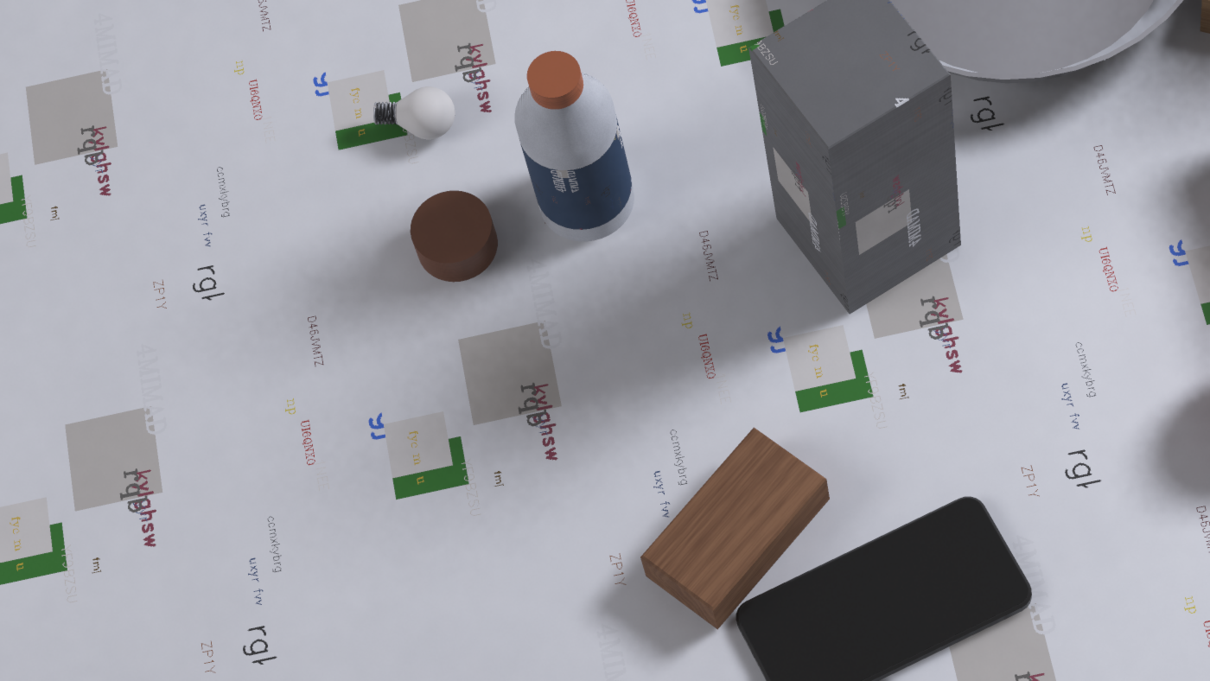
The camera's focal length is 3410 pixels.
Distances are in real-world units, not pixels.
Prompt: Report the point-to-point distance between the spot at (x=888, y=575) and the spot at (x=124, y=68).
Response: Approx. 1.9 feet

Prompt: Give me the depth of the bottle at (x=573, y=149).
Response: Approx. 6.2 feet

Prompt: dist the block at (x=735, y=527) to the cap at (x=454, y=236)?
Response: Approx. 0.8 feet

Prompt: The cap at (x=454, y=236) is how far from the camera?
Response: Approx. 6.5 feet

Prompt: How far is the block at (x=735, y=527) from me, looking through this camera?
Response: Approx. 6.1 feet

Prompt: Measure how far the bottle at (x=573, y=149) and the phone at (x=888, y=600) are from each other.
Response: Approx. 1.0 feet

Prompt: what is distance of the spot at (x=464, y=605) to the camera
Response: Approx. 6.2 feet

Prompt: Along the viewing direction, how far away is the spot at (x=884, y=133)?
Response: Approx. 5.9 feet

